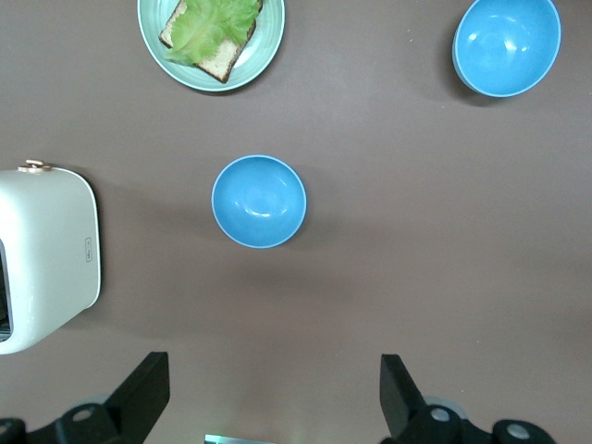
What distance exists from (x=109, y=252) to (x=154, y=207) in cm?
11.1

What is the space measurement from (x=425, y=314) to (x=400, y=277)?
0.263ft

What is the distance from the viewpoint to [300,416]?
2.146 ft

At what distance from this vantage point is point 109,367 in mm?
637

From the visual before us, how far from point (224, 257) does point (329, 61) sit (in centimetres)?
34.1

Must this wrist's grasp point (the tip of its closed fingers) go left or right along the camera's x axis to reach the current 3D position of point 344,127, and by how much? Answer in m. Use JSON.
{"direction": "right", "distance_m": 0.079}

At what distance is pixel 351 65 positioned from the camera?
51.6 centimetres

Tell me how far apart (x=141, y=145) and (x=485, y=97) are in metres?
0.521

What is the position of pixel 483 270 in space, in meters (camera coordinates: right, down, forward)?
(0.302, 0.073, 0.584)

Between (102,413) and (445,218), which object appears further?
(445,218)

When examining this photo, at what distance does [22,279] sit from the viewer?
1.396 ft

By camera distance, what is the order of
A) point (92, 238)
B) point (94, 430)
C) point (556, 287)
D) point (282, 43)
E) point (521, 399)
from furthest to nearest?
point (521, 399), point (556, 287), point (92, 238), point (282, 43), point (94, 430)

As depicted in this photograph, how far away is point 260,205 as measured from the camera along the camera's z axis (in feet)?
1.838

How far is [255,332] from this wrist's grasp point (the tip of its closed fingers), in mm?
472

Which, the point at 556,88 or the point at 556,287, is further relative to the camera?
the point at 556,287

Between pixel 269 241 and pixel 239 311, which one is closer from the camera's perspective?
pixel 269 241

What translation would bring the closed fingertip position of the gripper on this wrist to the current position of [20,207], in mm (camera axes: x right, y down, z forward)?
(-318, -84, 255)

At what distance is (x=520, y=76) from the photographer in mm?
497

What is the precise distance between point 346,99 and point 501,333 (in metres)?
0.470

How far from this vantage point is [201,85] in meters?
0.509

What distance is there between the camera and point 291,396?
64.4 centimetres

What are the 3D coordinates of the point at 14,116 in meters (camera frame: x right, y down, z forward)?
(-0.432, -0.167, 0.539)

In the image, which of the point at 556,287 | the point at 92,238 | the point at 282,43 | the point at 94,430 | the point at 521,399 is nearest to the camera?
the point at 94,430

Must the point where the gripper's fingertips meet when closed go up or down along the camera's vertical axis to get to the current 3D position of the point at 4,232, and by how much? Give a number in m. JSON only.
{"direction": "up", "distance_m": 0.055}

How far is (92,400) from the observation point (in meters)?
0.653

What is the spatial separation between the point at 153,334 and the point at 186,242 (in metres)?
0.181

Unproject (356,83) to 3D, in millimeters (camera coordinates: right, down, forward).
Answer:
(84, -208, 522)
